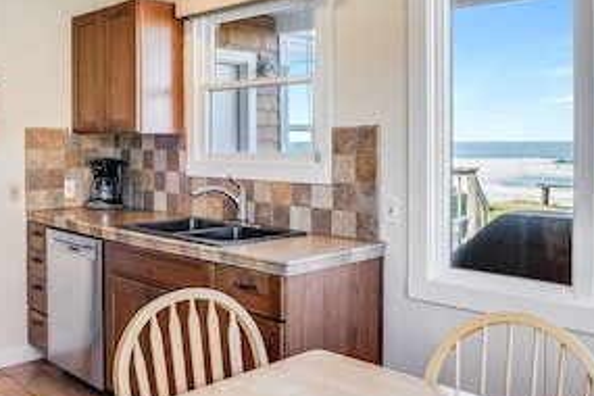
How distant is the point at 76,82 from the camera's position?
3924mm

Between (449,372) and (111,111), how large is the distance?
2.23 m

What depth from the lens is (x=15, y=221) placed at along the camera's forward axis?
3784 millimetres

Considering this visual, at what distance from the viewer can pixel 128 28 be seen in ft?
11.3

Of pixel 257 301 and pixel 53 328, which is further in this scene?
pixel 53 328

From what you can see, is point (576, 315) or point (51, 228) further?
point (51, 228)

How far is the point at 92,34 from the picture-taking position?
12.3 ft

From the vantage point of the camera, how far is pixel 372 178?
2.83m

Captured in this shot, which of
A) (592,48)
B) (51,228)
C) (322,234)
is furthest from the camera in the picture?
(51,228)

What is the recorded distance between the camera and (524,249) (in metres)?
2.55

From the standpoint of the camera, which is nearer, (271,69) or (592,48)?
(592,48)

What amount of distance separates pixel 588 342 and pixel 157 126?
2.32 m

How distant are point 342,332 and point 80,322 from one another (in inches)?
59.4

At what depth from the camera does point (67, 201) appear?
403cm

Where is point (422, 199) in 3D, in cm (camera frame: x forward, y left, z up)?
(268, -50, 0)

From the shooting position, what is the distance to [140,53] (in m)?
3.42

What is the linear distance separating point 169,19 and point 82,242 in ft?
4.28

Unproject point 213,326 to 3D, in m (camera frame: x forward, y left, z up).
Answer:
(1.79, 0.23, -0.34)

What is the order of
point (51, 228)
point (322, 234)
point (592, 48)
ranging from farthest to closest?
point (51, 228) → point (322, 234) → point (592, 48)

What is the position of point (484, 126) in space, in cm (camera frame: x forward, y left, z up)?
(262, -74, 29)

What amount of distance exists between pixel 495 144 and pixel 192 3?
69.2 inches

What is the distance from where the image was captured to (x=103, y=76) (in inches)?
144

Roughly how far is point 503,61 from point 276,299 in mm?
1257
